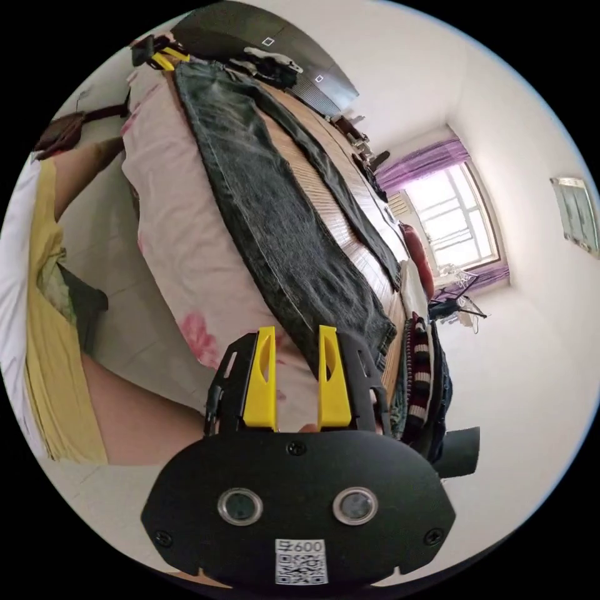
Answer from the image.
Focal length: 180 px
What's the distance from my viewpoint to the point at <441, 230>, in meters? Return JSON. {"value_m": 3.042}
What is the distance between the point at <384, 185> and the point at <176, 261>, measured point to point, in meters? Return JSON. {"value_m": 4.353}
Using depth, how far is the point at <280, 241> from the point at <288, 225>, in meters? Return JSON. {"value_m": 0.043}
